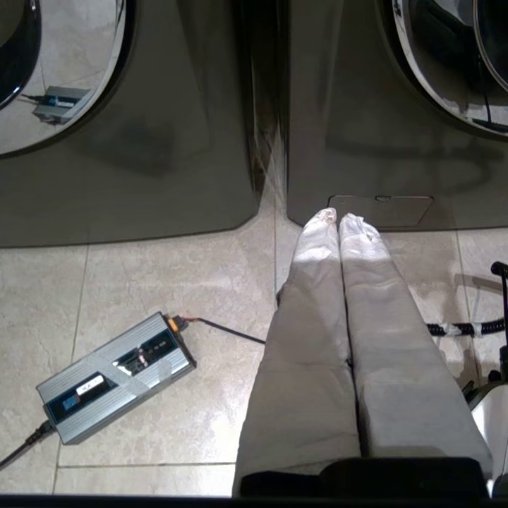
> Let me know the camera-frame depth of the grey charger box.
69.8 cm.
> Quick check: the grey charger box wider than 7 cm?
Yes.
